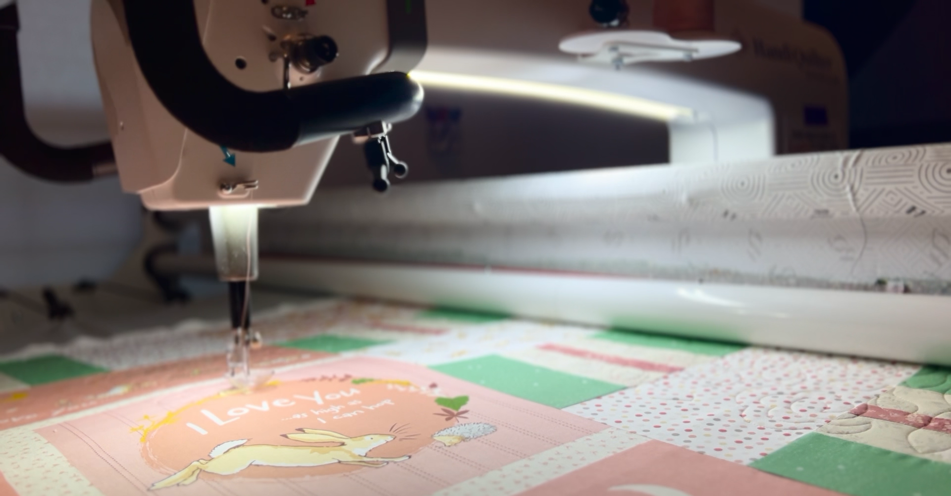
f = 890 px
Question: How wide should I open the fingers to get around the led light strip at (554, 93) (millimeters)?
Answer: 12

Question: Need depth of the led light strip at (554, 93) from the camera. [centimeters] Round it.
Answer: 67

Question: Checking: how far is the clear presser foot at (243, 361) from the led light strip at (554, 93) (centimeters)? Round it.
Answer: 30

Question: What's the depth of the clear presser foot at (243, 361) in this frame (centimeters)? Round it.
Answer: 59

